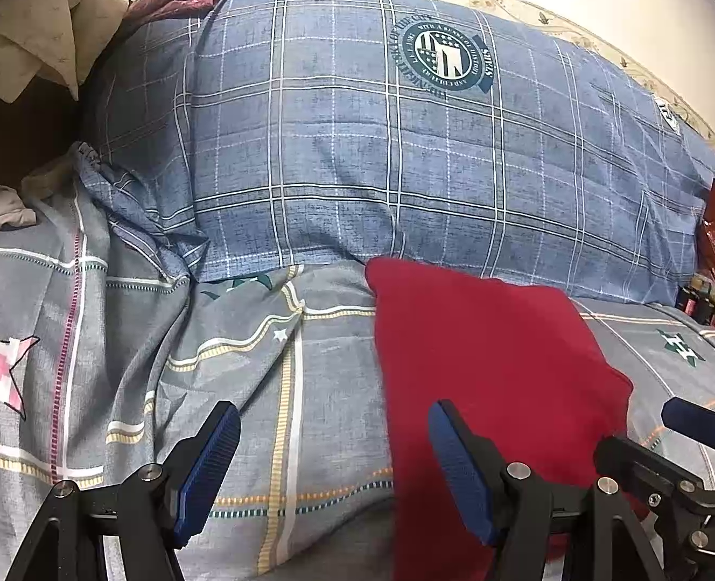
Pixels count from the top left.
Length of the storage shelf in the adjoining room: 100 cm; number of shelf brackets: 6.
**In terms of depth, which comes first from the camera: the surface at (514, 500) or the surface at (259, 539)?**
The surface at (514, 500) is closer.

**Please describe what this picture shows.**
Black gripper fingers with blue pads are positioned over a bed-like surface covered in patterned grey fabric, with a red cloth lying on it and a blue checked fabric behind.

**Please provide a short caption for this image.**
Robotic grippers above a red cloth on patterned fabric

**Work out how far the garment seen at (485, 381) is from the camera's viewpoint. [centimeters]**
The garment seen at (485, 381) sits about 19.9 centimetres away.

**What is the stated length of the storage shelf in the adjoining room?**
The stated length of the storage shelf is 100 cm.

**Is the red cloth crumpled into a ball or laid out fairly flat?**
Laid out fairly flat

**How far into the scene is the surface at (271, 422), counting from the camera? [centimeters]**
The depth is 23.2 centimetres.

